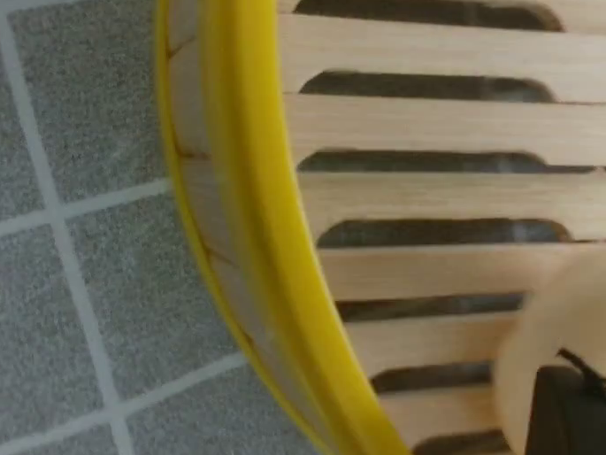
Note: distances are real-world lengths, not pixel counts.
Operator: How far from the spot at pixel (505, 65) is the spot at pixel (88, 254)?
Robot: Just about 9.1 centimetres.
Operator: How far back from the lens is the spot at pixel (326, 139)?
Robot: Roughly 14.4 centimetres from the viewpoint.
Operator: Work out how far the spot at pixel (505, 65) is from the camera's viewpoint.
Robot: I'd estimate 15.6 centimetres.
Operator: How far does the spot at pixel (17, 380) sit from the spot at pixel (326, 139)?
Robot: It comes to 7.7 centimetres.
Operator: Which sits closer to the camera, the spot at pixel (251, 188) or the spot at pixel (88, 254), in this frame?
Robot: I'd say the spot at pixel (251, 188).
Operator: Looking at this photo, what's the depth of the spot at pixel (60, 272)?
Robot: It's roughly 16.0 centimetres from the lens.
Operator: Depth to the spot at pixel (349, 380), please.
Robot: That's 10.9 centimetres.
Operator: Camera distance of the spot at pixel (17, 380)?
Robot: Looks like 15.7 centimetres.
